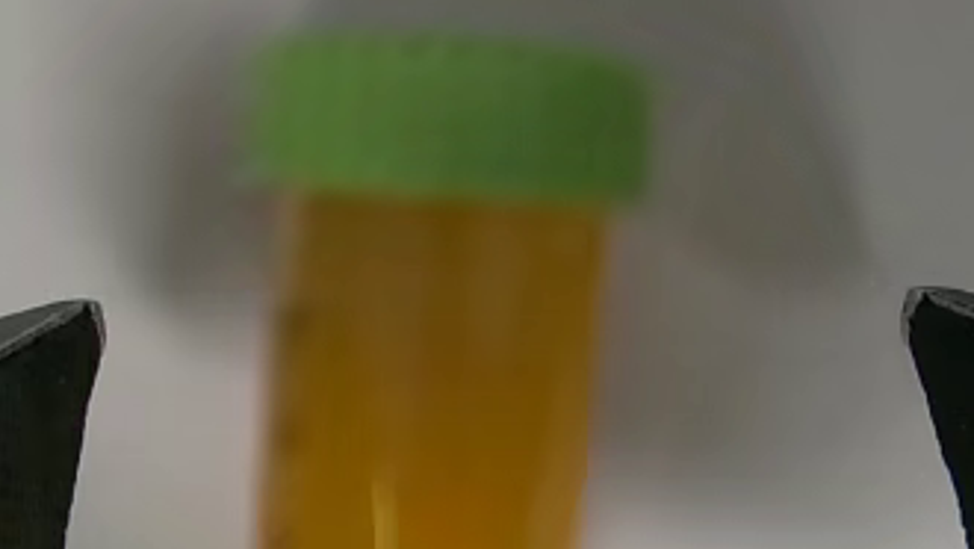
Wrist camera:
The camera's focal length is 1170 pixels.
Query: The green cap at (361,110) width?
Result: roughly 1.3 cm
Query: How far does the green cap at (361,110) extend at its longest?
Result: roughly 3.6 cm
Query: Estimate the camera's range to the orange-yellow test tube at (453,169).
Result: roughly 9.4 cm
